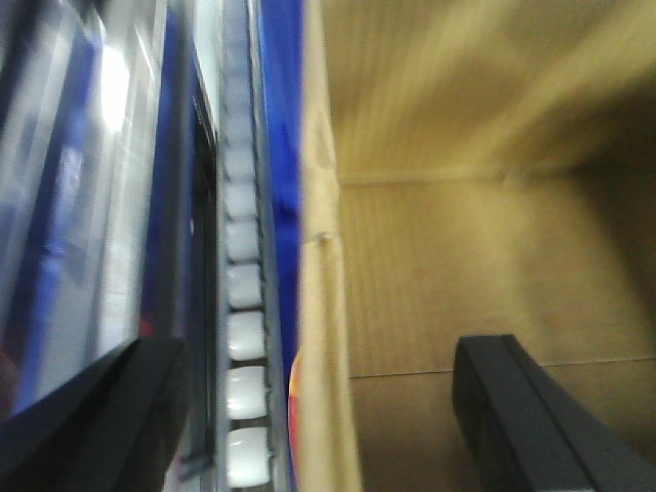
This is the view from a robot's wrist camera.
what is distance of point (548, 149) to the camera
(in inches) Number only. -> 14.5
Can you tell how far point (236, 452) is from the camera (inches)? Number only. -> 11.5
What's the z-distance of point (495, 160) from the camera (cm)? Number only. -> 37.1
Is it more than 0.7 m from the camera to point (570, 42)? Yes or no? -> no
